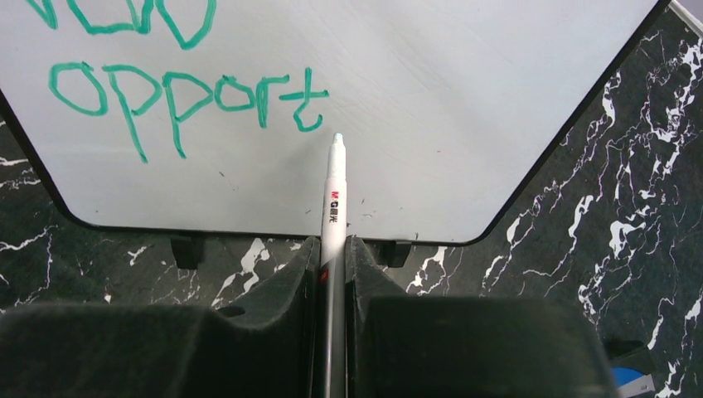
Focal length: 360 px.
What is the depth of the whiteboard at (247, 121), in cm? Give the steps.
True size ≈ 29.0 cm
Endpoints: (19, 121), (564, 121)
Size in pixels = 564 − 19 = 545 px
Distance from the camera = focal length × true size ÷ size in pixels = 360 × 29.0 ÷ 545 = 19.2 cm
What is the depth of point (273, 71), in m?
0.171
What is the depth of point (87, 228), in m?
0.236
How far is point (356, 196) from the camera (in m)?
0.241
